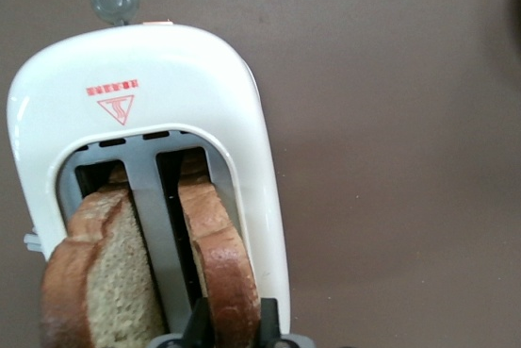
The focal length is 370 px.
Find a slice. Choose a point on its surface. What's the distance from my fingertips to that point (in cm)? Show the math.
Where the fingertips would meet: at (236, 318), depth: about 16.4 cm
Slice: at (222, 266), depth: about 13.9 cm
Ahead = object depth - fingertip depth = 13.9 - 16.4 = -2.5 cm
Right of the fingertips: about -0.4 cm
Down from the fingertips: about -3.0 cm
Straight-line distance = sqrt(ahead^2 + right^2 + down^2) = sqrt((-2.5)^2 + (-0.4)^2 + (-3.0)^2) = 3.9 cm
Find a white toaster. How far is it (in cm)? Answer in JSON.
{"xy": [142, 81], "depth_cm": 16.9}
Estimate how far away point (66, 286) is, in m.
0.130
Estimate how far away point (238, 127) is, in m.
0.179
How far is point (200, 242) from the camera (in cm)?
14.6
